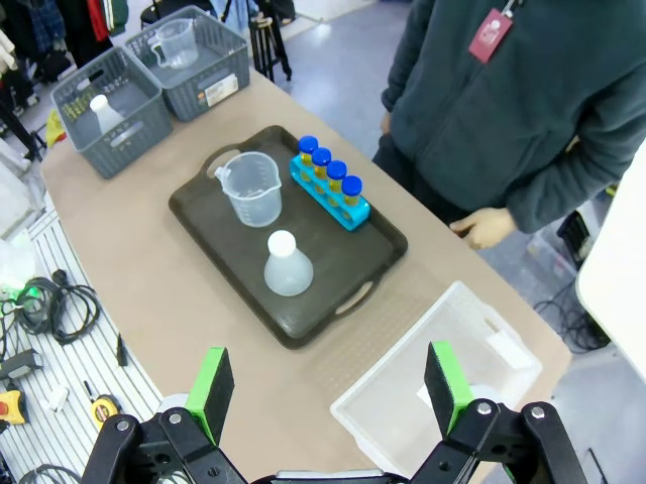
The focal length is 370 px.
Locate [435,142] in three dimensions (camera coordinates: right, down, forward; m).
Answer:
(0.218, -0.205, 0.673)

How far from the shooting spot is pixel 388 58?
219.6cm

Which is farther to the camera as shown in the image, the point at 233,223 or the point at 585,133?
the point at 233,223

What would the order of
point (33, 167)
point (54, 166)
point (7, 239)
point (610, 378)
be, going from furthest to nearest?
point (33, 167) → point (7, 239) → point (610, 378) → point (54, 166)

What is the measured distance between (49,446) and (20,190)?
5.651 ft

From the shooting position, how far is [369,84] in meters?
2.09

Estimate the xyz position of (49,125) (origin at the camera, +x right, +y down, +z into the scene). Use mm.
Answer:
(-1554, -696, 1581)

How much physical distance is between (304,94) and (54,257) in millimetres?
1677

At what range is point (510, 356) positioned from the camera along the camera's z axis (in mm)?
550

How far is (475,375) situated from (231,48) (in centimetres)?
89.9

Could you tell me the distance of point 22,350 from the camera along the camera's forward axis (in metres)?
0.68

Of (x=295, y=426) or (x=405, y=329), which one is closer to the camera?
(x=295, y=426)

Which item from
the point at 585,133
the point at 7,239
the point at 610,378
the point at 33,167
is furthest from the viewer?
the point at 33,167

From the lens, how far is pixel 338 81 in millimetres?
2096

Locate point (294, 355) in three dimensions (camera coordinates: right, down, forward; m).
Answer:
(-0.049, 0.178, 0.587)

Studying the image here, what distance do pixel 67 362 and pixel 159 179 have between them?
49.1cm

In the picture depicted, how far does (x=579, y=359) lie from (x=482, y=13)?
5.450 feet

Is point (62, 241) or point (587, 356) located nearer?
point (62, 241)

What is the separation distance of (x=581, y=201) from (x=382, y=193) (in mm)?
400

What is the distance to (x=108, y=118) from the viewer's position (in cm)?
66.9

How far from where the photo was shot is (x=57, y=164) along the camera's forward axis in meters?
0.74

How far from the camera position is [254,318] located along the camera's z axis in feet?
2.01

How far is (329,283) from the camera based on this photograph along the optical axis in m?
0.63
